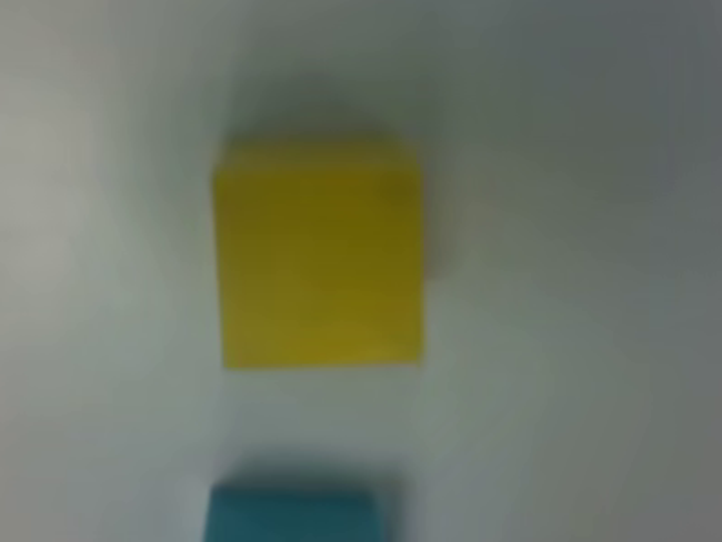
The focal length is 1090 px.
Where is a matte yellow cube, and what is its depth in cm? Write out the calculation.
Location: (319, 219)
Edge pixels: (219, 256), (422, 250)
Size in the image = √((422 - 219)² + (256 - 250)²) = 203 px
Actual size ≈ 4.0 cm
Depth = focal length · actual size / size in the image = 1090 · 4.0 / 203 = 21.5 cm
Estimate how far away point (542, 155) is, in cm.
24.9
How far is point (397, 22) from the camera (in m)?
0.243
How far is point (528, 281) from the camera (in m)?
0.256
